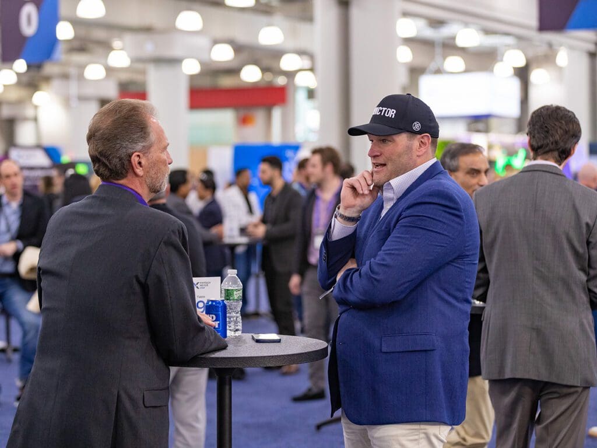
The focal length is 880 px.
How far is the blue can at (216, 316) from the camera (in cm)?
282.0
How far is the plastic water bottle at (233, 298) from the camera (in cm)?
322.2
